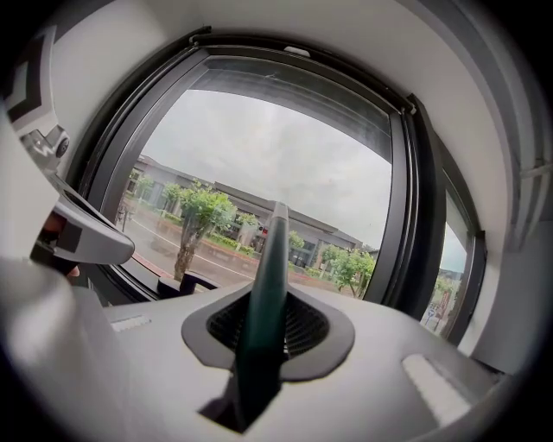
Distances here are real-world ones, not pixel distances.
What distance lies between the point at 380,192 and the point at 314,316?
38.9cm

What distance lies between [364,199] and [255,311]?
1.165 feet

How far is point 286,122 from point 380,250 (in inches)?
16.71

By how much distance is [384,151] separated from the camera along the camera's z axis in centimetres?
31.5

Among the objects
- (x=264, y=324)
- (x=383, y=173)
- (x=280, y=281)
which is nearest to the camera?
(x=264, y=324)

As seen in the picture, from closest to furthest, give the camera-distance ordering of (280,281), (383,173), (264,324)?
(264,324), (280,281), (383,173)

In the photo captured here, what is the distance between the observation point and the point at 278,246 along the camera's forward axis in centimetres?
11.1

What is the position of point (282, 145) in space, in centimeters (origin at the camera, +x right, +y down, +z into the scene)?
(2.1, -19.0, 31.7)

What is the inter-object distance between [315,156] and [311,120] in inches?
4.67

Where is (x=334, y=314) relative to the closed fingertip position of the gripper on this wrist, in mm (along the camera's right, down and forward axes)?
(38, -4, -53)

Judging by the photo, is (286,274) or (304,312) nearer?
(304,312)

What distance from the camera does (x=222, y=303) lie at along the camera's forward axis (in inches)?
2.65

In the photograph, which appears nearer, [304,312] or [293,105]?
[304,312]

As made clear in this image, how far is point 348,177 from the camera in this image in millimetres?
305

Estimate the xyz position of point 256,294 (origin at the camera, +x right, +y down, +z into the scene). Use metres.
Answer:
(-0.012, 0.053, 0.081)

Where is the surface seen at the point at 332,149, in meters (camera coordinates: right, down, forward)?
(0.156, -0.182, 0.309)

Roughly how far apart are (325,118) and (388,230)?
0.355 meters

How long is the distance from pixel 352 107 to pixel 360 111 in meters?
0.031

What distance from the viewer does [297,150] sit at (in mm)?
314

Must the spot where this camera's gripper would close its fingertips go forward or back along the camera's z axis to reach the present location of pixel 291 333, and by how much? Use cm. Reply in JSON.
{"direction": "back", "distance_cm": 3.5}

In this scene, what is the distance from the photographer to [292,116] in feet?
1.029

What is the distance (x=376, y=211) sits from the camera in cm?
29.7

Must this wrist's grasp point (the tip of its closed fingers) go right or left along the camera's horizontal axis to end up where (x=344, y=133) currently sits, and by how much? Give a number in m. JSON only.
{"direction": "right", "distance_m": 0.212}

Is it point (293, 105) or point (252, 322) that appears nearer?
point (252, 322)

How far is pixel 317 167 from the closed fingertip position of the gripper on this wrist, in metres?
0.296

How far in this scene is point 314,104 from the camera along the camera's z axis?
0.314 m

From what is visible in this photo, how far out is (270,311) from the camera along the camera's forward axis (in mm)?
70
